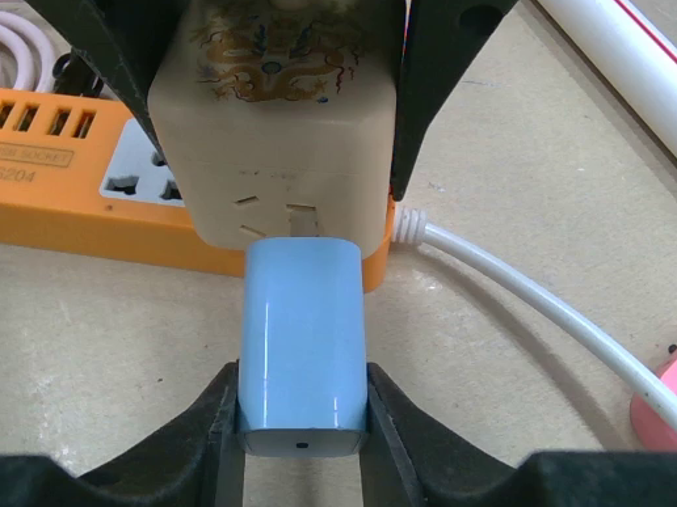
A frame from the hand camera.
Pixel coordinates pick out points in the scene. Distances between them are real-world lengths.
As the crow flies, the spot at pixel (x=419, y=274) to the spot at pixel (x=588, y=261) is 6.3 centimeters.
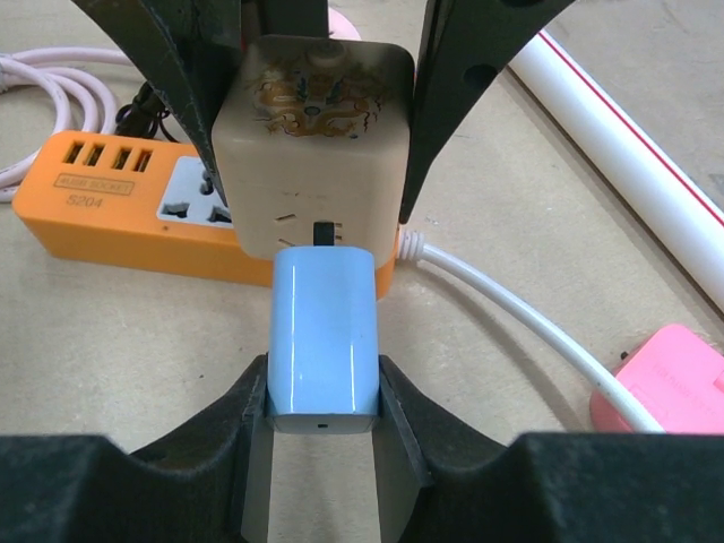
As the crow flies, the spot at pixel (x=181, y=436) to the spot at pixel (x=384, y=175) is 8.8 centimeters.
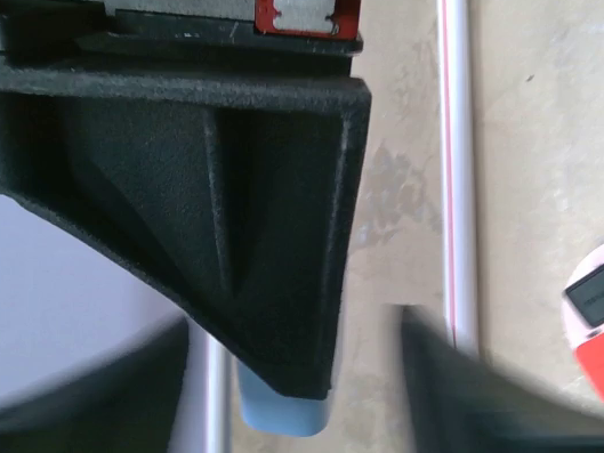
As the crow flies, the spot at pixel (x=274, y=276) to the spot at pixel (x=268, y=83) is 4.3 centimeters.
